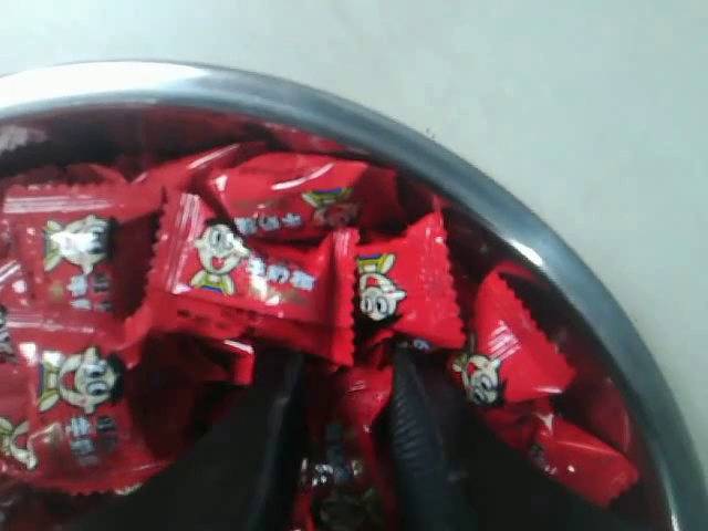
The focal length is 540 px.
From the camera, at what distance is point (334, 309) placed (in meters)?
0.114

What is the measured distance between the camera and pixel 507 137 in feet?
0.468

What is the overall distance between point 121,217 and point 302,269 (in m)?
0.040

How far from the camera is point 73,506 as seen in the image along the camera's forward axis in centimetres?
12.0

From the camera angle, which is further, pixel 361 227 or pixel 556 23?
pixel 556 23

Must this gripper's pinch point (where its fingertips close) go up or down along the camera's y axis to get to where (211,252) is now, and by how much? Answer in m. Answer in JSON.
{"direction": "up", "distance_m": 0.030}

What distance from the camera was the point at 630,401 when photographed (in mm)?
110

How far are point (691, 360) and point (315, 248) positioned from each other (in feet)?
0.343

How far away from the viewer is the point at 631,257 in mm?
143

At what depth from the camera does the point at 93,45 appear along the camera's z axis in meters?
0.144

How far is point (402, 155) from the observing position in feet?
0.346

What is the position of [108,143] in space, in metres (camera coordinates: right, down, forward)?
(-0.056, -0.023, 0.125)

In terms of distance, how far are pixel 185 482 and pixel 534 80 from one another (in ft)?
0.403

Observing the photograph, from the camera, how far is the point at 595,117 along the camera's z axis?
0.464 ft

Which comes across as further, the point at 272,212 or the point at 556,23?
the point at 556,23

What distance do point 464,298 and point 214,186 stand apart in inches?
2.30

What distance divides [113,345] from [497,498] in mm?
76

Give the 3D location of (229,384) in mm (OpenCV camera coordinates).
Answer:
(-29, 33, 128)

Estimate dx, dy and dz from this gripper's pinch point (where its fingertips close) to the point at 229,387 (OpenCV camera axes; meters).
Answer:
(-0.028, 0.002, 0.009)

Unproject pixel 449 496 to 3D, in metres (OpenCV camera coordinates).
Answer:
(0.013, 0.033, 0.071)

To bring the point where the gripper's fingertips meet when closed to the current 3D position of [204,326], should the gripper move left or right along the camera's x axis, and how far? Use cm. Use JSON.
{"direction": "left", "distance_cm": 3.1}

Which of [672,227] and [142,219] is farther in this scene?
[672,227]

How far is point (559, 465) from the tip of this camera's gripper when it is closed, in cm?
4.9

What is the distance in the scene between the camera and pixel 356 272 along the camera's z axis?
4.55 inches
